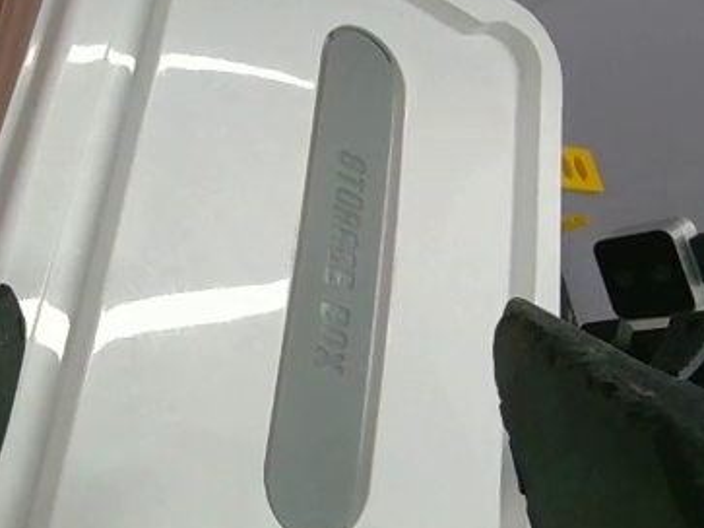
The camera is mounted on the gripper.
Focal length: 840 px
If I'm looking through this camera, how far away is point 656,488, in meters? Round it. Depth: 0.09 m.
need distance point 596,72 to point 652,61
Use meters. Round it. Roughly 0.06 m.
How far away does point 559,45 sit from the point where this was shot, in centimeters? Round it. That's 91 cm.
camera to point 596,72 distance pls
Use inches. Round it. I'd estimate 35 in.
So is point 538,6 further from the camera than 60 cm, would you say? Yes
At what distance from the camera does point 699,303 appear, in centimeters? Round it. The camera is 39 cm from point 699,303.
